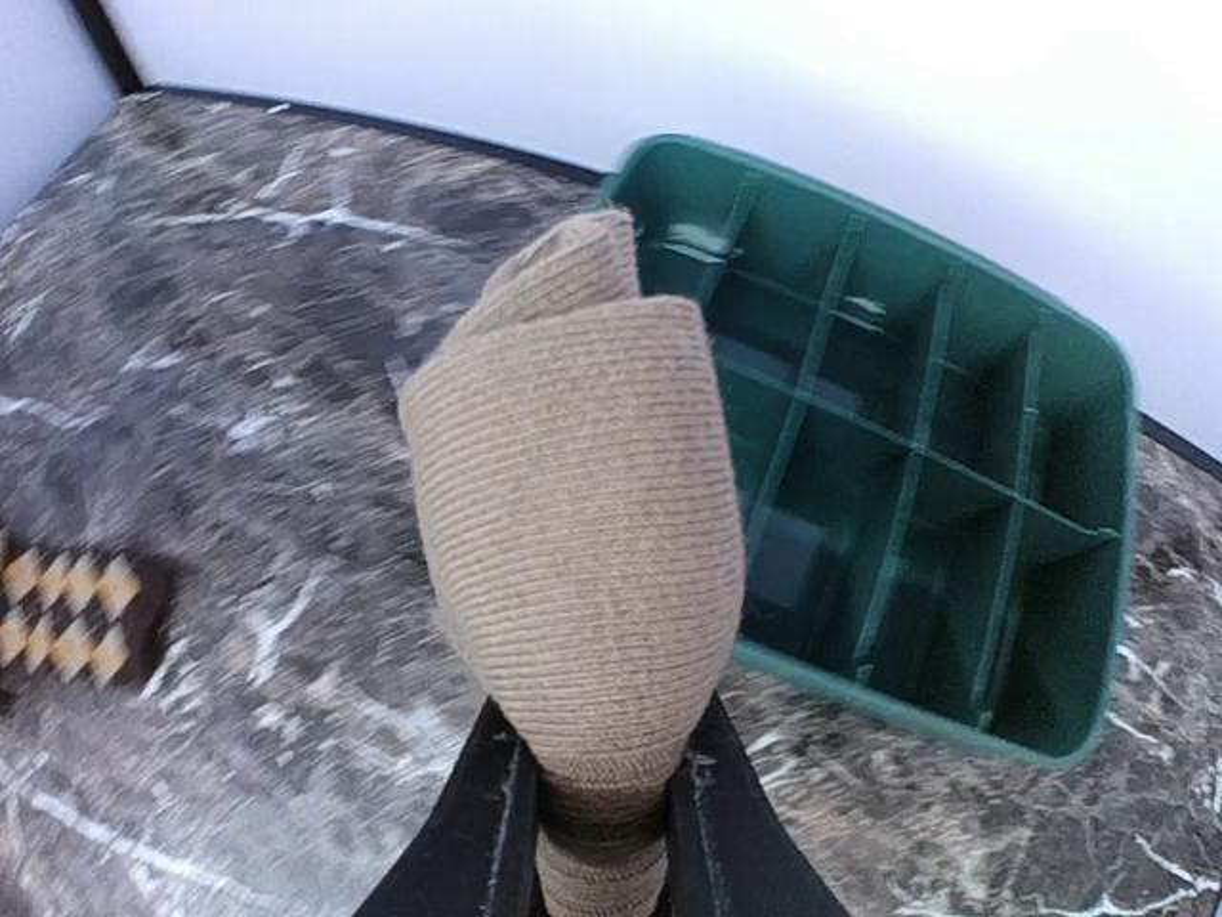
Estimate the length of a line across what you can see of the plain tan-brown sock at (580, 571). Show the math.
Real size: about 3.3 cm
Edge pixels: (438, 599), (742, 541)
Size in pixels = sqrt((742 - 438)^2 + (599 - 541)^2) = 309 px
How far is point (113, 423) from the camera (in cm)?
34.0
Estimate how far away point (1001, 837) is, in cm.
26.3
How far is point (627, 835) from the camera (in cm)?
6.8
